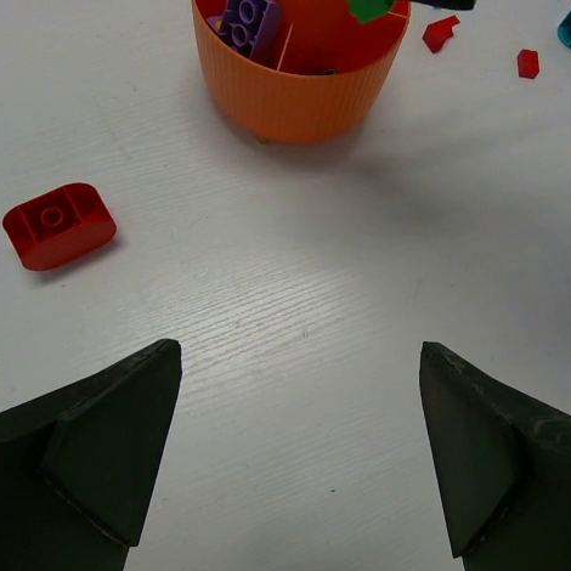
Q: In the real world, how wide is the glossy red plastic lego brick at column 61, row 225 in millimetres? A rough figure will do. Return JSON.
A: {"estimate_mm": 62}
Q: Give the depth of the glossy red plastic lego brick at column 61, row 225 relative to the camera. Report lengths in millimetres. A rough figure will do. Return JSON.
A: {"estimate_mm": 304}
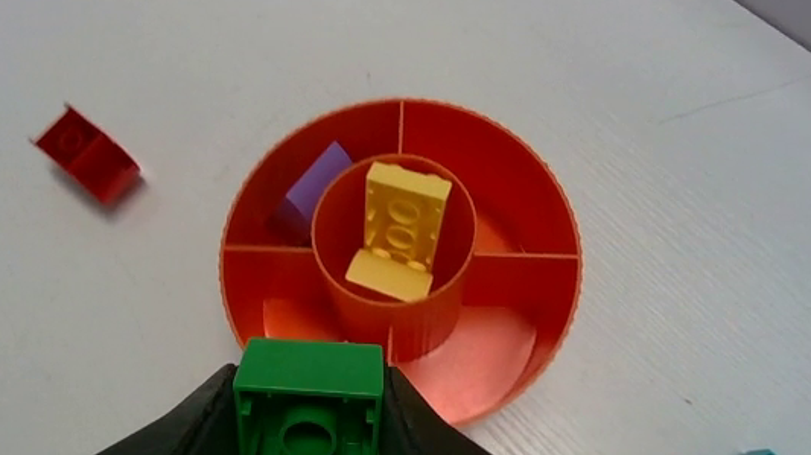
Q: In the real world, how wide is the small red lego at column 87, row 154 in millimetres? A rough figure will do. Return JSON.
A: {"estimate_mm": 31}
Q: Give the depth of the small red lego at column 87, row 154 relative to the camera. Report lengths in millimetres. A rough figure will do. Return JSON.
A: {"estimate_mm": 341}
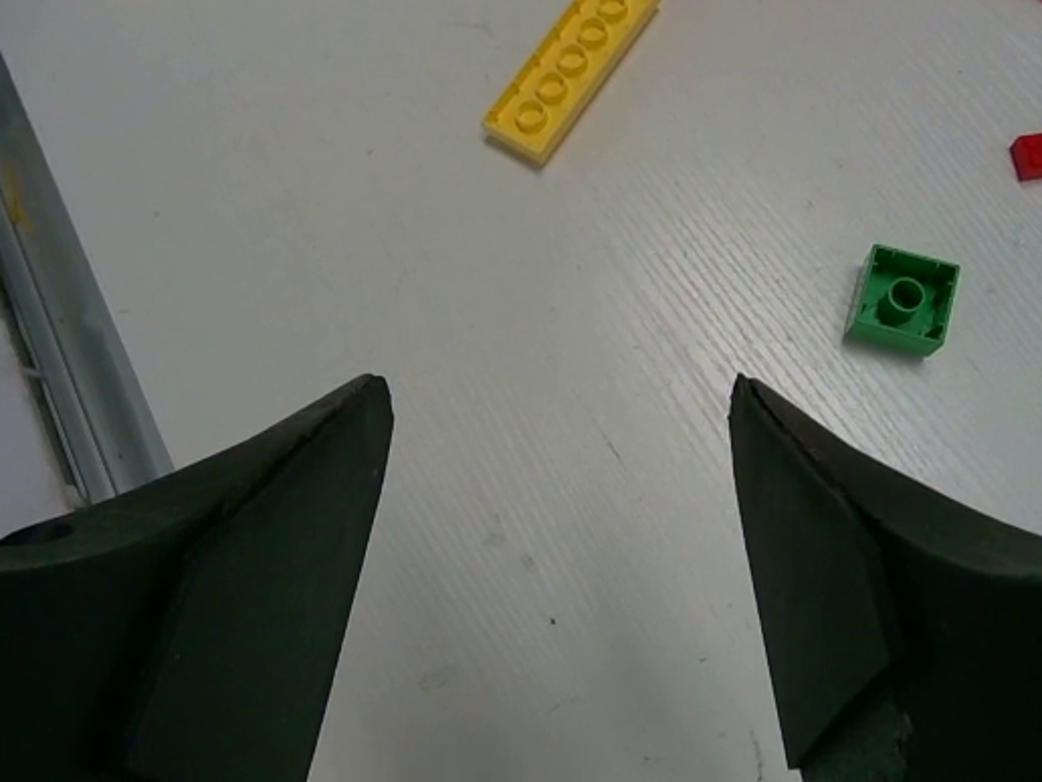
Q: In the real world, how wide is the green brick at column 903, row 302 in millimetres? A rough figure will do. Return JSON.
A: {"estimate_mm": 33}
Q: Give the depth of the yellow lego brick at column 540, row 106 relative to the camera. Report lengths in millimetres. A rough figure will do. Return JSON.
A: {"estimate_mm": 340}
